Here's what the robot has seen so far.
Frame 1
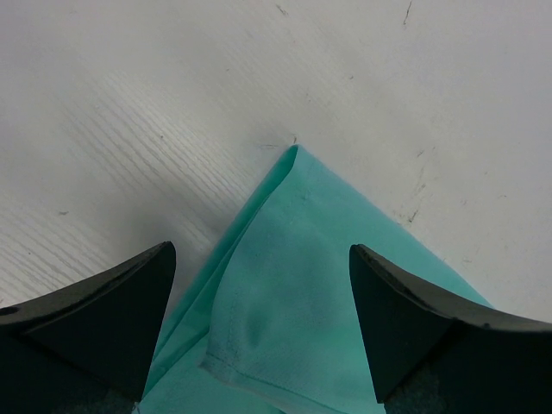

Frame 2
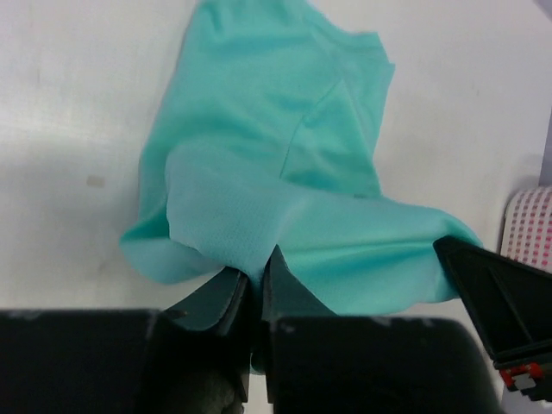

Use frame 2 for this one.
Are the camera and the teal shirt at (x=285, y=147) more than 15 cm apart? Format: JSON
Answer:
{"result": true}
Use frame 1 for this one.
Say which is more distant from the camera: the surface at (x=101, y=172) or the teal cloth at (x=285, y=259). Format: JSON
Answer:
{"result": "teal cloth at (x=285, y=259)"}
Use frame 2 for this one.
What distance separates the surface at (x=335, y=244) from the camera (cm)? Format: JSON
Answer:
{"result_cm": 18.2}
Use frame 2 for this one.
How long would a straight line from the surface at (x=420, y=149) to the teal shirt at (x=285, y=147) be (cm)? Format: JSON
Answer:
{"result_cm": 19.9}
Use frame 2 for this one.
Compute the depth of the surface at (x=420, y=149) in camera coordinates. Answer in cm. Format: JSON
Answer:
{"result_cm": 39.2}
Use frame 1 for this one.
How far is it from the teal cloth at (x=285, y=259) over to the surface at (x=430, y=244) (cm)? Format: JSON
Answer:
{"result_cm": 10.7}
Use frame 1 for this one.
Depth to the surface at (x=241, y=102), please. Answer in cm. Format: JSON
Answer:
{"result_cm": 18.6}
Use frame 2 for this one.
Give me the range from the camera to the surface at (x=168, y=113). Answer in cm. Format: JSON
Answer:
{"result_cm": 22.8}
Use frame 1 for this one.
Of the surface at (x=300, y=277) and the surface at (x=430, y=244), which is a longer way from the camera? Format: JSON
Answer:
{"result": "surface at (x=430, y=244)"}
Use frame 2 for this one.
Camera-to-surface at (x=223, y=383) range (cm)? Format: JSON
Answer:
{"result_cm": 6.2}
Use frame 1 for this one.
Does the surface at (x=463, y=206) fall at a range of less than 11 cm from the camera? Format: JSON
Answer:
{"result": false}
